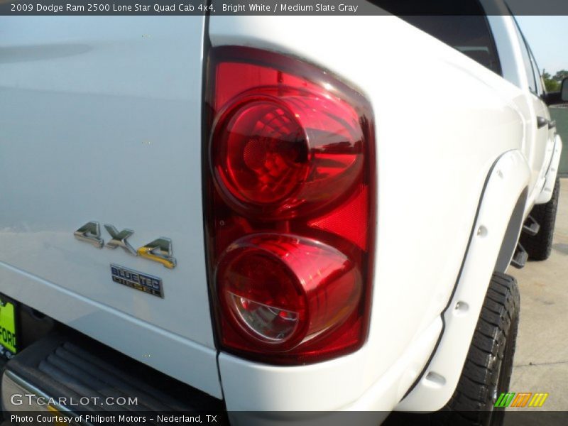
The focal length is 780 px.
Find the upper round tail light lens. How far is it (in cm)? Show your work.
Position in the image: (285, 151)
Edge pixels: (212, 161), (361, 140)
Apparent size = √((361 - 212)² + (161 - 140)²) = 150 px
Actual size ≈ 21.6 cm
Distance from the camera = focal length × actual size / apparent size = 780 × 21.6 / 150 = 112.3 cm
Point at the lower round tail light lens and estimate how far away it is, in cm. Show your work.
Position in the image: (284, 290)
Edge pixels: (219, 295), (361, 286)
Apparent size = √((361 - 219)² + (295 - 286)²) = 142 px
Actual size ≈ 21.1 cm
Distance from the camera = focal length × actual size / apparent size = 780 × 21.1 / 142 = 115.9 cm
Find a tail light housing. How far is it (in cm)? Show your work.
Position in the image: (286, 208)
Edge pixels: (275, 55), (299, 363)
Apparent size = √((299 - 275)² + (363 - 55)²) = 309 px
Actual size ≈ 45.3 cm
Distance from the camera = focal length × actual size / apparent size = 780 × 45.3 / 309 = 114.3 cm
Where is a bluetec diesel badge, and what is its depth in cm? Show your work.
Position in the image: (137, 280)
Edge pixels: (111, 270), (163, 290)
Apparent size = √((163 - 111)² + (290 - 270)²) = 56 px
Actual size ≈ 9.3 cm
Distance from the camera = focal length × actual size / apparent size = 780 × 9.3 / 56 = 129.5 cm
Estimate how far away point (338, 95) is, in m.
1.11
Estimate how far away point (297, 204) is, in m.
1.14
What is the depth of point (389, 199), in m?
1.16
